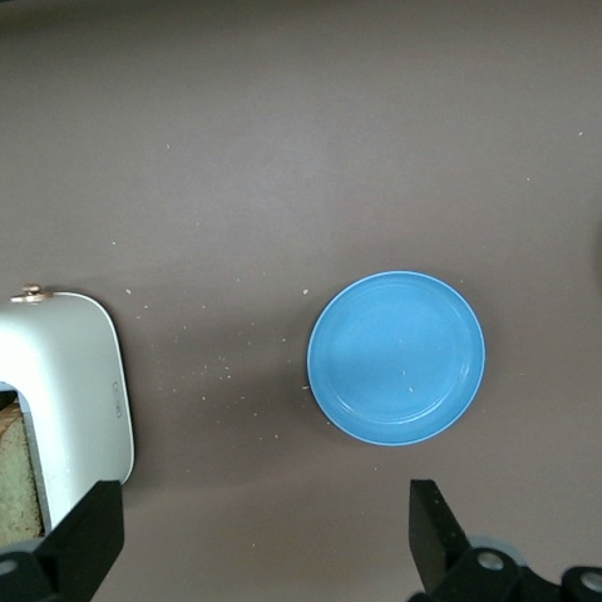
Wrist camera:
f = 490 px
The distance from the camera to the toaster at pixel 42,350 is 15.3 in.
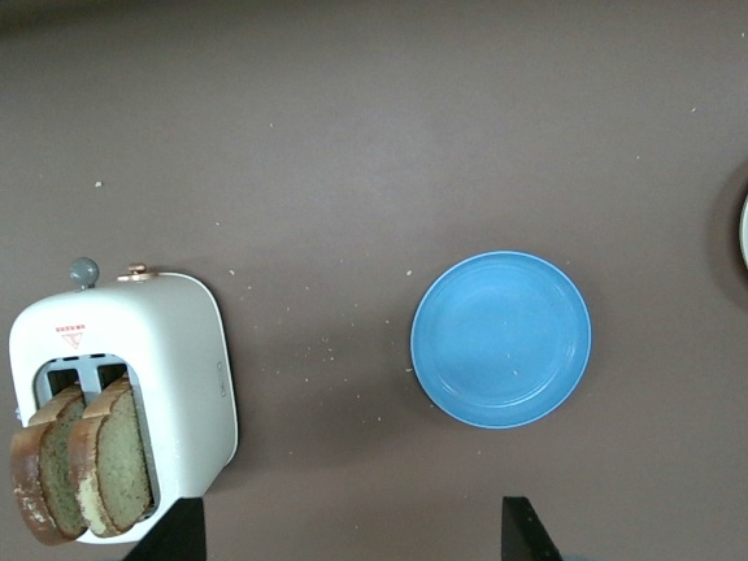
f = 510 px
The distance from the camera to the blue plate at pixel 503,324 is 22.2 in.
